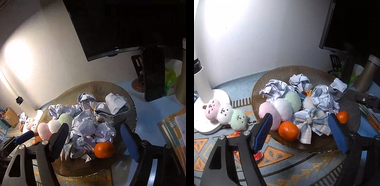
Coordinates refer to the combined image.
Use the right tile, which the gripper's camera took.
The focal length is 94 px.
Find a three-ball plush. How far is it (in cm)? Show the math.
Pixel: (282, 108)
Opposite edges: (279, 98), (290, 120)
Size in pixels = √((290 − 279)² + (120 − 98)²) = 25 px
Real size ≈ 5.0 cm
Distance from the camera = focal length × real size ÷ size in pixels = 94 × 5.0 ÷ 25 = 18.8 cm
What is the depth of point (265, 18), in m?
0.202
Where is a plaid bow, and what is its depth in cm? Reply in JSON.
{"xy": [312, 123], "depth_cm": 17.3}
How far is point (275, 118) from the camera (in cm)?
15.8
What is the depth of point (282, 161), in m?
0.147
